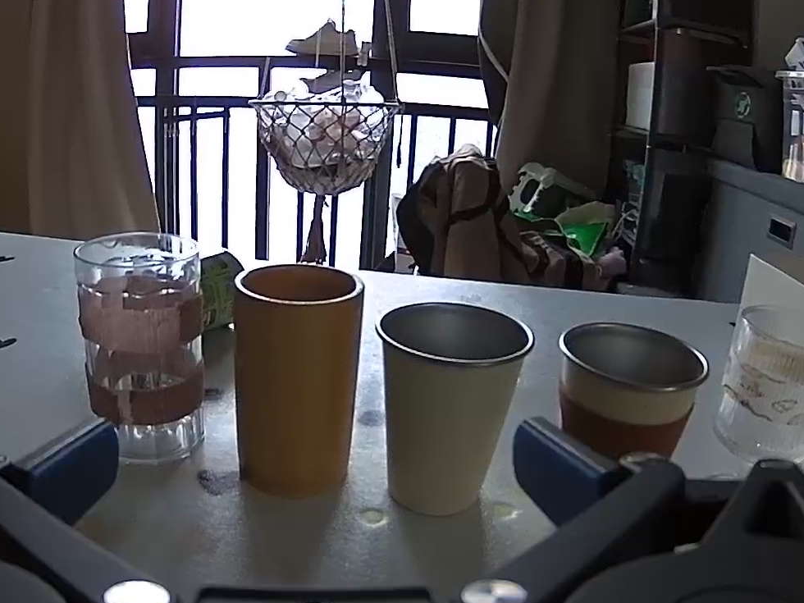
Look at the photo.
- So if the tan cup @ (296, 316) were to go to where the white cup @ (455, 445) is, what's that move in the camera's left/right, up/down and forward/back? Measure in centimeters. Roughly is fine.
= 8 to the right; 7 down; 0 back
- Is the tan cup @ (296, 316) too broad to fit between fingers with a 10 centimetres opening?
= no
- Is the white cup @ (455, 445) wider than a width of 4 centimetres?
= yes
